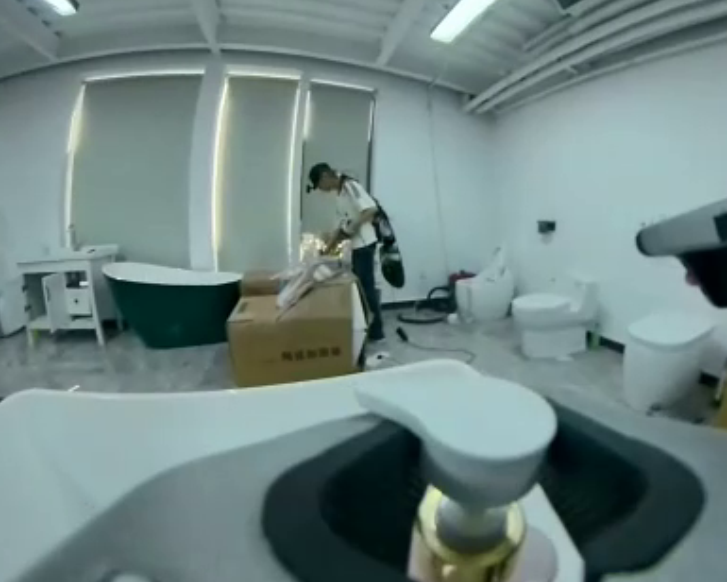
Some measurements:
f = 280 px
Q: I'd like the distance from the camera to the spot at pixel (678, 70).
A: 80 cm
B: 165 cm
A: A
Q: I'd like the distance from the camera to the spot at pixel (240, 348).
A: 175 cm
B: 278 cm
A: A
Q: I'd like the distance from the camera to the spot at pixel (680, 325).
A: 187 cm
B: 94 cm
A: B
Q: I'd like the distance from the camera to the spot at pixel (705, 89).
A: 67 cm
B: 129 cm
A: A
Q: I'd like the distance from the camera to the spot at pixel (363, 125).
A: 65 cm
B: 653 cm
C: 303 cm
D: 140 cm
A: C
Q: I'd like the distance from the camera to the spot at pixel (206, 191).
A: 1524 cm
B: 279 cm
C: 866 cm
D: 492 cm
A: B
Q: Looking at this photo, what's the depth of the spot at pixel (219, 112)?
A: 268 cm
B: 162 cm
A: A
